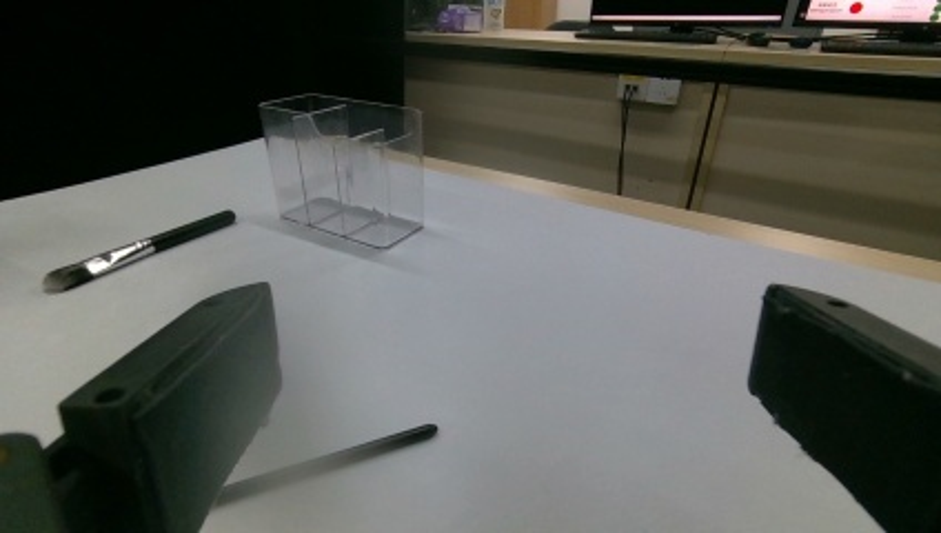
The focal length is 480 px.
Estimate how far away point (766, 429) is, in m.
0.227
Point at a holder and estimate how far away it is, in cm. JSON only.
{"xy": [340, 141], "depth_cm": 35.6}
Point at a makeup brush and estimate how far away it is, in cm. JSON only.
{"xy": [69, 276], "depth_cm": 32.8}
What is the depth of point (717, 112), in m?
1.330
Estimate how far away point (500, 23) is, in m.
1.770
